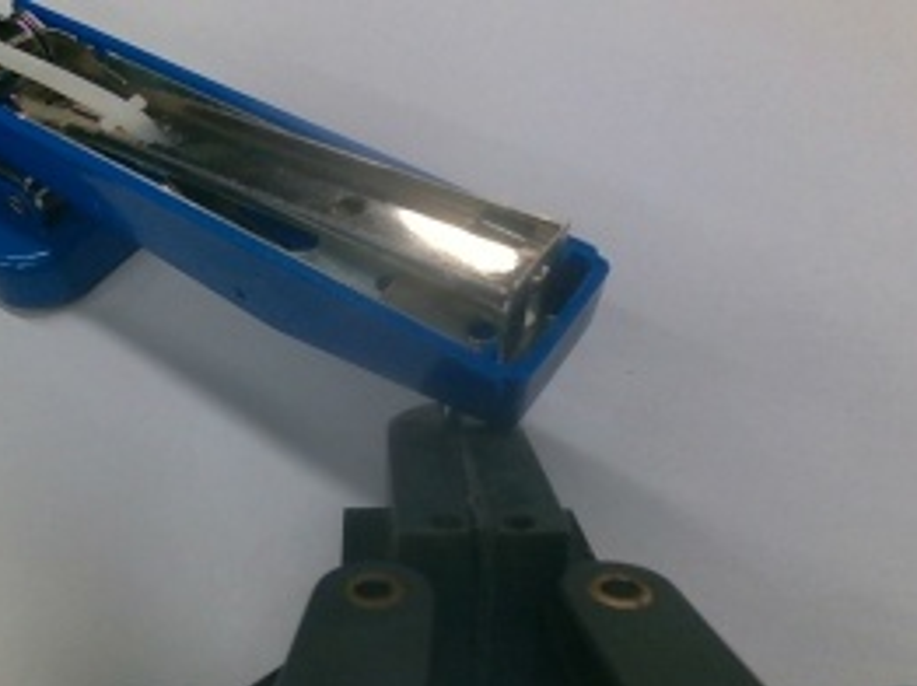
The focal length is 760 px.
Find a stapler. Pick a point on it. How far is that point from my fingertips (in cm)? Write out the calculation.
Where the fingertips would meet: at (439, 477), depth ~ 11.2 cm
Stapler: at (40, 152), depth ~ 11.5 cm
Forward = object depth - fingertip depth = 11.5 - 11.2 = 0.3 cm
Right of the fingertips ~ -6.1 cm
Down from the fingertips ~ -4.9 cm
Total distance = sqrt(forward**2 + right**2 + down**2) = sqrt(0.3**2 + (-6.1)**2 + (-4.9)**2) = 7.8 cm
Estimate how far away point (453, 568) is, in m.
0.075
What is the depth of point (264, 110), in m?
0.113
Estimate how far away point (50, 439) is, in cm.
12.1
